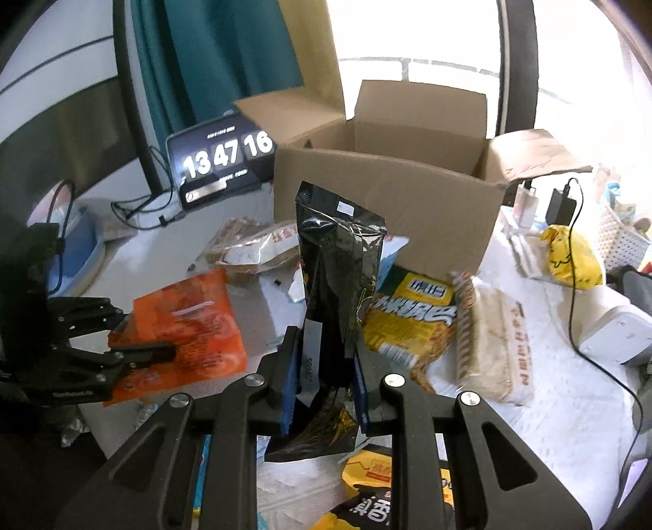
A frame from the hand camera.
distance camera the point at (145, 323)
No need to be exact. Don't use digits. sixteen centimetres
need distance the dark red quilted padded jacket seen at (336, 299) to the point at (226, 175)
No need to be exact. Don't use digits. not in this picture
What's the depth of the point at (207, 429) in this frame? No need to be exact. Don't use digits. six centimetres
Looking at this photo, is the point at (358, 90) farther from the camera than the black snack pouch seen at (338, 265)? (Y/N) Y
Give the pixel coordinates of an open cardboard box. (387, 192)
